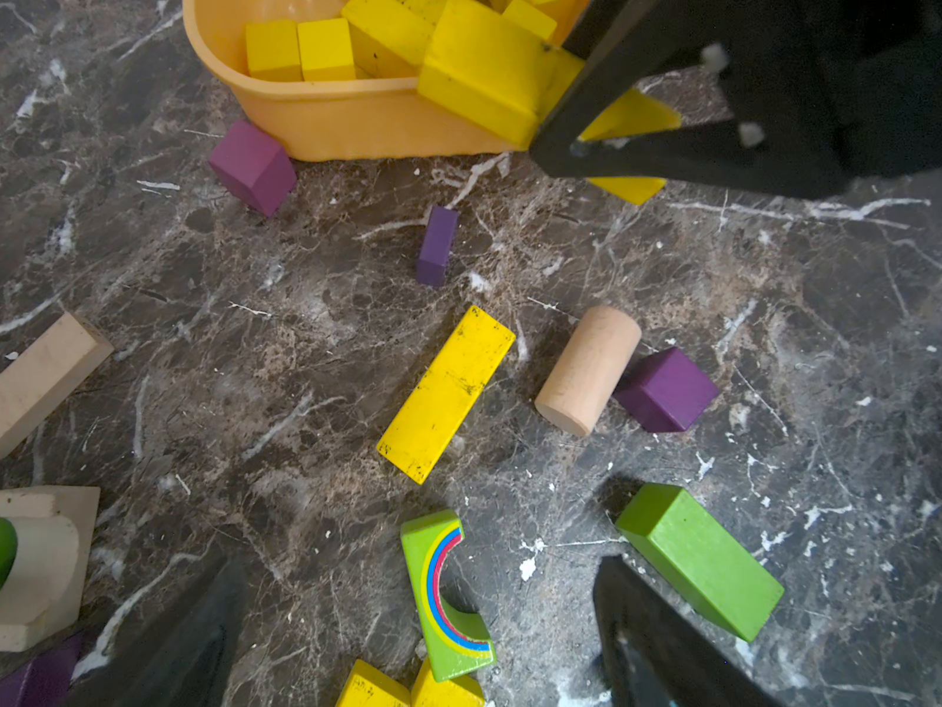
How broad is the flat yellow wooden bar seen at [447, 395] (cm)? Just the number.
2.9
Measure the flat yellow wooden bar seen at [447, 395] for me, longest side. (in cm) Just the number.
8.9
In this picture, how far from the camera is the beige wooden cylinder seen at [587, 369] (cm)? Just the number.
19.7
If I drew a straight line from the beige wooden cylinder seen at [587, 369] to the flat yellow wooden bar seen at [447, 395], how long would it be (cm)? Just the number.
7.1
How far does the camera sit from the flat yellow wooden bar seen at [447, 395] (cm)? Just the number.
20.7
